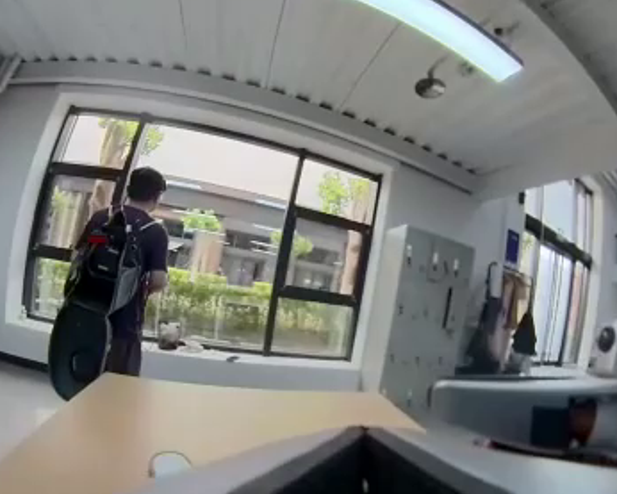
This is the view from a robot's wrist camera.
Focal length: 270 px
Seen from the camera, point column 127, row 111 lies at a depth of 246.4 cm.
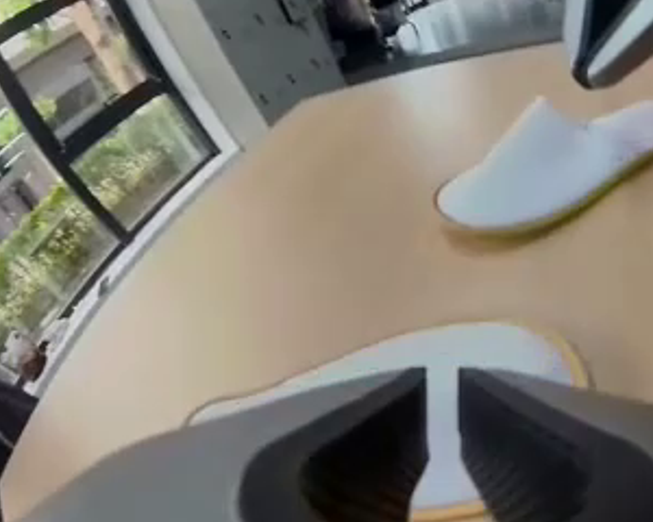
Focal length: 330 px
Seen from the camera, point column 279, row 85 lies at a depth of 197.8 cm.
